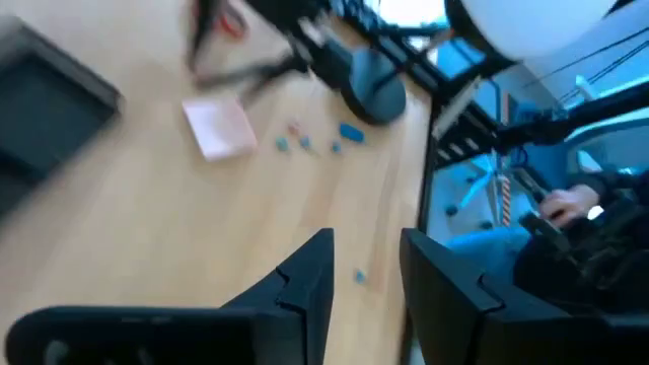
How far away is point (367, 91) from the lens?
0.60 metres

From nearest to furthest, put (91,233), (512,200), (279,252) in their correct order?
(91,233) < (279,252) < (512,200)

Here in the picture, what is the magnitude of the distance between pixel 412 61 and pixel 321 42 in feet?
0.99

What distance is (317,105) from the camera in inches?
21.80

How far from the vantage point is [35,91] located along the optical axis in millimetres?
330

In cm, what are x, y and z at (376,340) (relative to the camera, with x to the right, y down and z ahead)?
(7.5, 23.5, 49.8)

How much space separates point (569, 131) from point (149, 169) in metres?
0.87

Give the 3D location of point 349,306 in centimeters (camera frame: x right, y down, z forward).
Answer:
(3.2, 17.9, 48.5)

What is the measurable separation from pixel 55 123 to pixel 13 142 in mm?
38

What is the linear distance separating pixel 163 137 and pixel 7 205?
0.16m

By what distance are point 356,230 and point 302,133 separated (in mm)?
178

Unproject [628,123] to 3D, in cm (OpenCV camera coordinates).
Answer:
(184.1, -38.5, 198.8)

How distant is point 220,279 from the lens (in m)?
0.39

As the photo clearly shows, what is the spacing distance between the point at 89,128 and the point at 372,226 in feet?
1.35

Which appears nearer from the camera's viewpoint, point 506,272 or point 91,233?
point 91,233

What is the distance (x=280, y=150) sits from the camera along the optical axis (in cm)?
48.8

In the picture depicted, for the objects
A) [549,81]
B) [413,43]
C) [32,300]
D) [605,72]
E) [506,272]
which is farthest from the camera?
[549,81]

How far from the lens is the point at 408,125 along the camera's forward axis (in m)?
0.69

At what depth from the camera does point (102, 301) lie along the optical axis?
0.32 meters

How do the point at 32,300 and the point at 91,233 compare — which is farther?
the point at 91,233

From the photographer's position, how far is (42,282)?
0.30 meters

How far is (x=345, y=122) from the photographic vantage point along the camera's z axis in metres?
0.58

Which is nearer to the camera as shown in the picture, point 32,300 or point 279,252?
point 32,300
